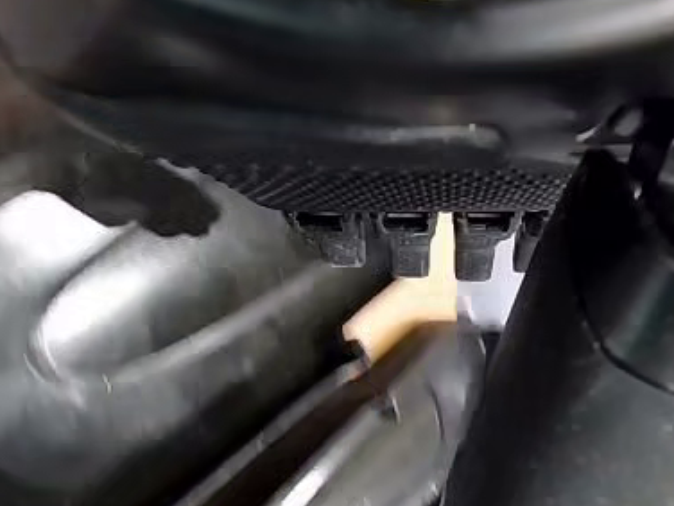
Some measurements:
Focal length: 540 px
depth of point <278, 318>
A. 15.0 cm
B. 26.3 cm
B. 26.3 cm
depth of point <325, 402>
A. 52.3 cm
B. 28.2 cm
B. 28.2 cm
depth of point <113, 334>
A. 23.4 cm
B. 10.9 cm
A. 23.4 cm
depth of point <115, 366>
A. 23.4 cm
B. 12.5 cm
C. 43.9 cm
A. 23.4 cm
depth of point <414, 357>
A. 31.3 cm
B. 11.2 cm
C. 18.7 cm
A. 31.3 cm
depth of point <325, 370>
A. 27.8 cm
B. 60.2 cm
A. 27.8 cm
